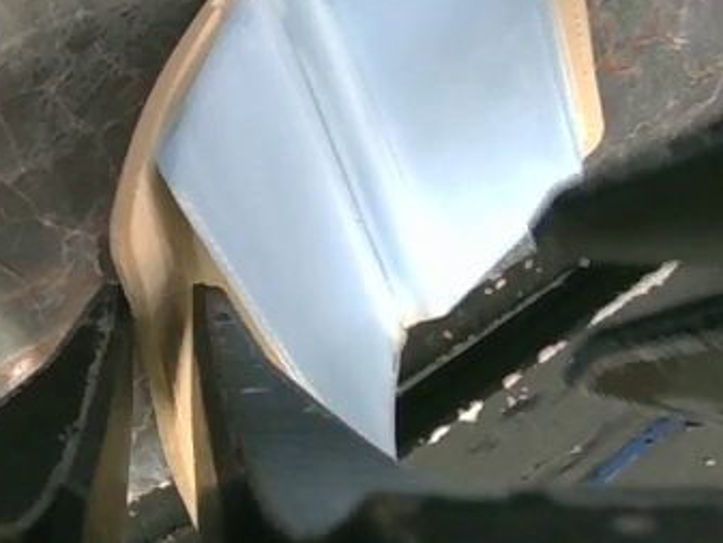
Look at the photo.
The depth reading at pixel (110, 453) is 0.096 m.
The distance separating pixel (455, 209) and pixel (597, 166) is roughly 0.060 m.
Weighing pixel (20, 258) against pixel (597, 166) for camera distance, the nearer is pixel (20, 258).
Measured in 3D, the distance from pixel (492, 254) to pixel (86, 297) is 0.114 m.
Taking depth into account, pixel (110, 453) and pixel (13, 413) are 0.012 m apart.
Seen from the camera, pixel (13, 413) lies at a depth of 0.089 m.
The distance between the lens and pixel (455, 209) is 0.232 m.
